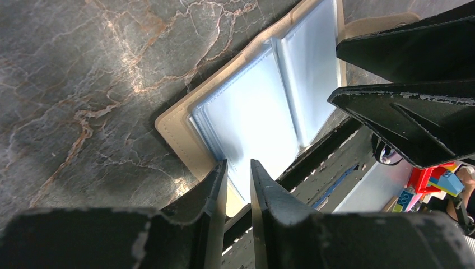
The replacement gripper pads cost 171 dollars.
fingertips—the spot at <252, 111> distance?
approximately 0.034 metres

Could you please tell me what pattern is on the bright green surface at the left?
The surface at the left is not bright green but dark grey, with brownish veins like marble.

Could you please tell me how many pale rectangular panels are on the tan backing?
There are two pale rectangular panels on the tan backing.

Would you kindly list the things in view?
In view are a veined stone-like surface, a tan backing with pale panels, black gripper fingers, and some red and blue items at the right edge.

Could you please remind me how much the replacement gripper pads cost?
171 dollars

